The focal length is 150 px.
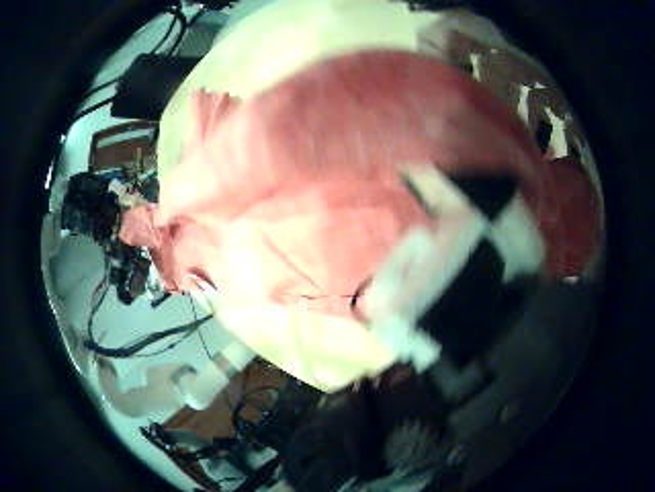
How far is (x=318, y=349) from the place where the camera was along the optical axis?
20.8 cm

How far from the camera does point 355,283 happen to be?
0.448 feet

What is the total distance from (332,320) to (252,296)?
14.5cm

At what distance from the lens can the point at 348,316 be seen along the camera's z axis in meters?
0.156

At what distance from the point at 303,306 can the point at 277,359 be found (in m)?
0.258

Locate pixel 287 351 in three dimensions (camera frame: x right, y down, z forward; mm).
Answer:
(-70, 216, 261)

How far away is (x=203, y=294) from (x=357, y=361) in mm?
496

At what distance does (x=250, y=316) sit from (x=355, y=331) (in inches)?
8.69

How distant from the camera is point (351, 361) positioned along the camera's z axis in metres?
0.186

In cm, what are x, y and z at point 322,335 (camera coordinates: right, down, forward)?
(-0.1, 12.5, 18.9)

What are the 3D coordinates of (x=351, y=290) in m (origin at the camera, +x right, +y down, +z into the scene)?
(0.026, 0.045, 0.141)

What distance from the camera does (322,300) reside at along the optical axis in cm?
16.5

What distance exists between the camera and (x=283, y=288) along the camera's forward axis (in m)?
0.187

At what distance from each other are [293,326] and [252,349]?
29.9 centimetres

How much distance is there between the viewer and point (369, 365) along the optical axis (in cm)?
17.3

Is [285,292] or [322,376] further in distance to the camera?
[322,376]

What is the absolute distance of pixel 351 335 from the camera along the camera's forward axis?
0.541 feet

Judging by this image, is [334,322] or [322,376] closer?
[334,322]

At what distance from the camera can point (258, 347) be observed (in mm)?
336

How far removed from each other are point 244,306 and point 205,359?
5.849ft
